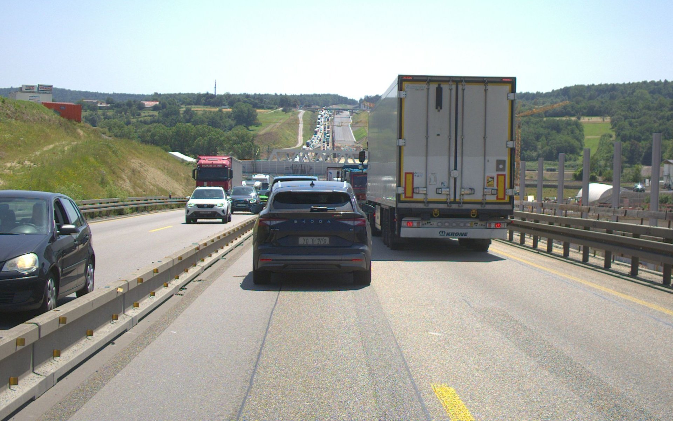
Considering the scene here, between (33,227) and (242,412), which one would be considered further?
(33,227)

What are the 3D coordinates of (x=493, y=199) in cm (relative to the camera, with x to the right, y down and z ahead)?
(344, -15, 2603)

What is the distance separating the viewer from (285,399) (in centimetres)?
865

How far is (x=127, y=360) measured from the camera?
1053 centimetres

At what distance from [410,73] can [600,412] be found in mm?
18036

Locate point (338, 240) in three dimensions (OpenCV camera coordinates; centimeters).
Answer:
(6, 49, 1727)

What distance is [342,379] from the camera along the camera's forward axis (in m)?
9.62

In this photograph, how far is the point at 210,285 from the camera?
18225 mm

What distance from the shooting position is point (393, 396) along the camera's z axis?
8.96 meters

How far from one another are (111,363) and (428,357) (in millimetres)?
2812

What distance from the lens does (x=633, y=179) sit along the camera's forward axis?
42814mm

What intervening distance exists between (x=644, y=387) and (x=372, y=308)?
239 inches

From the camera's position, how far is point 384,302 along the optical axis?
52.4ft

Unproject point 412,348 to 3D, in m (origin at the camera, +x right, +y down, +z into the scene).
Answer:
(0.75, 1.34, 11.44)

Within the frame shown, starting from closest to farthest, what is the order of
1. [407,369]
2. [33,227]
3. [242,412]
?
1. [242,412]
2. [407,369]
3. [33,227]

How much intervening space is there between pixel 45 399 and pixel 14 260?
5274 mm

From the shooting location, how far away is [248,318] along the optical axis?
13981 millimetres

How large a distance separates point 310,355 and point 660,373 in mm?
3075

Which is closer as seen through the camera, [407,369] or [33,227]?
[407,369]

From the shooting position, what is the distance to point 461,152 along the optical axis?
26.0m

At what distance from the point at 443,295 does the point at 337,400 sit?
8.32 m

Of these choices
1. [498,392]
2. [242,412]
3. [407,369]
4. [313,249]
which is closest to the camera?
[242,412]

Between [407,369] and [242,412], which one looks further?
[407,369]
